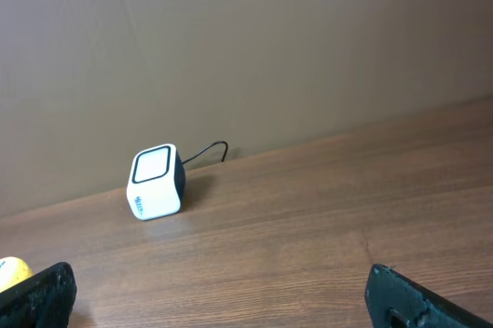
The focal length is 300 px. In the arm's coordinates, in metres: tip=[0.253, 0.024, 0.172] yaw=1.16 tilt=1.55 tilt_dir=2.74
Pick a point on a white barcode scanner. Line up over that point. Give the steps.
White barcode scanner: at (158, 178)
Where the gripper would land: below the picture
Gap right in the picture ≈ -0.154 m
Gap up in the picture ≈ 0.380 m
Picture right, in the arm's axes = (cos(yaw), sin(yaw)) = (cos(1.16), sin(1.16)) = (0.399, 0.917)
Picture up, in the arm's axes = (-sin(yaw), cos(yaw)) = (-0.917, 0.399)
Move = gap right * picture right + gap up * picture up = -0.154 * (0.399, 0.917) + 0.380 * (-0.917, 0.399) = (-0.410, 0.010) m
Target = tip + move = (0.253, 0.024) + (-0.410, 0.010) = (-0.157, 0.034) m
Distance to move = sqrt((-0.410)^2 + 0.010^2) = 0.410 m
Lined up already (within 0.02 m)? 0.410 >= 0.02, so no
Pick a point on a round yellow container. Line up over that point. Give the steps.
Round yellow container: at (9, 270)
Where the gripper would land: below the picture
Gap right in the picture ≈ -0.285 m
Gap up in the picture ≈ 0.183 m
Picture right, in the arm's axes = (cos(yaw), sin(yaw)) = (cos(1.16), sin(1.16)) = (0.399, 0.917)
Picture up, in the arm's axes = (-sin(yaw), cos(yaw)) = (-0.917, 0.399)
Move = gap right * picture right + gap up * picture up = -0.285 * (0.399, 0.917) + 0.183 * (-0.917, 0.399) = (-0.282, -0.188) m
Target = tip + move = (0.253, 0.024) + (-0.282, -0.188) = (-0.029, -0.164) m
Distance to move = sqrt((-0.282)^2 + (-0.188)^2) = 0.339 m
Lined up already (within 0.02 m)? 0.339 >= 0.02, so no
